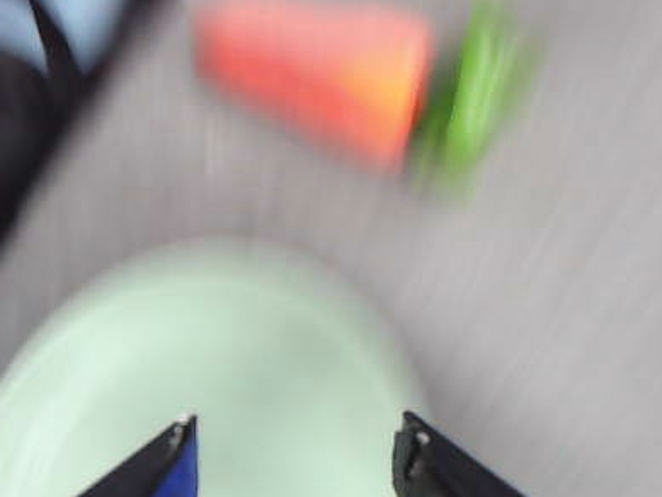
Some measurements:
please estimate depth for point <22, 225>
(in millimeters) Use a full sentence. Looking through the camera, point <22, 225> is about 396 millimeters away.
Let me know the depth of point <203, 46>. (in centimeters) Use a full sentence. Measured from the camera, point <203, 46> is 39.9 centimeters away.
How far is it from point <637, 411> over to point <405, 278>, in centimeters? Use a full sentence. The actual distance between point <637, 411> and point <405, 278> is close to 10.2 centimeters.
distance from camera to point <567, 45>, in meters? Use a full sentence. Point <567, 45> sits 0.348 meters from the camera.
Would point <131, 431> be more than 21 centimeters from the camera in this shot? yes
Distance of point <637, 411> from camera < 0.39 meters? yes
